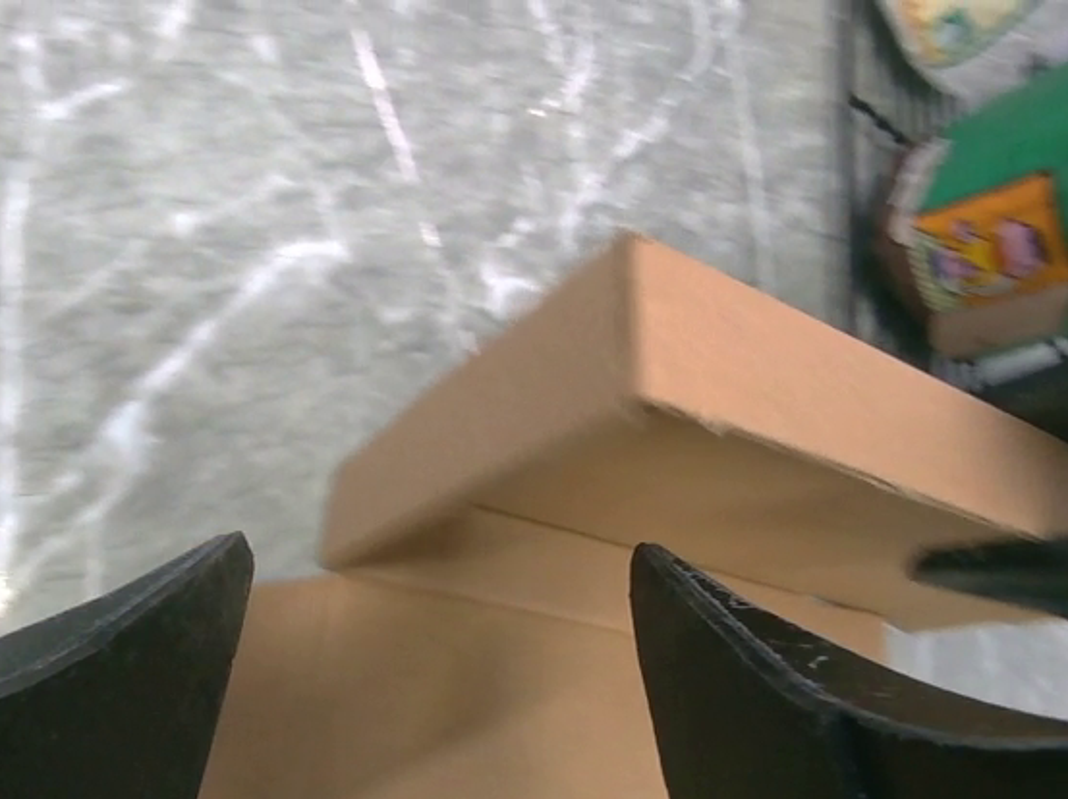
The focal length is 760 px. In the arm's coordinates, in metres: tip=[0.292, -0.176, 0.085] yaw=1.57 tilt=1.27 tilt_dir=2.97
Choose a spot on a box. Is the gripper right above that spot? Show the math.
Box: pixel (433, 757)
Where the gripper would land: (327, 606)
Gap right in the image ~ 0.034 m
Gap up in the image ~ -0.039 m
Image right, in the arm's axes = (cos(yaw), sin(yaw)) = (cos(1.57), sin(1.57)) = (0.001, 1.000)
Image up, in the arm's axes = (-sin(yaw), cos(yaw)) = (-1.000, 0.001)
Move = gap right * image right + gap up * image up = 0.034 * (0.001, 1.000) + (-0.039) * (-1.000, 0.001) = (0.039, 0.034) m
Goal = tip + move = (0.292, -0.176) + (0.039, 0.034) = (0.331, -0.142) m
Length of the move = sqrt(0.039**2 + 0.034**2) = 0.052 m
Lined up (within 0.02 m)? 0.052 >= 0.02, so no
